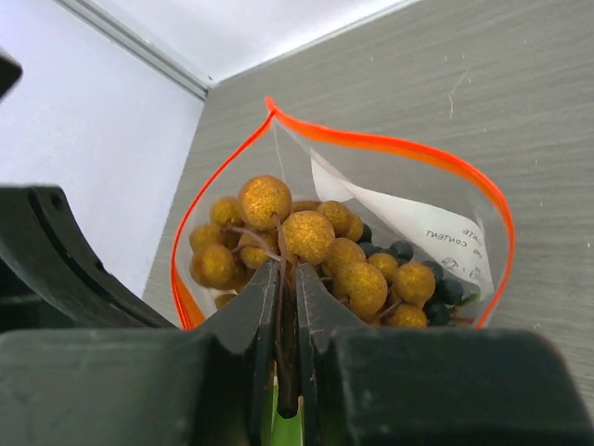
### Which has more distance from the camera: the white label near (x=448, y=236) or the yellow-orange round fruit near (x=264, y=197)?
The white label

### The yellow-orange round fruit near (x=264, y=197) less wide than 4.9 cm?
Yes

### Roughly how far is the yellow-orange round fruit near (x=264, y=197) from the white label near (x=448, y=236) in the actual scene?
117 mm

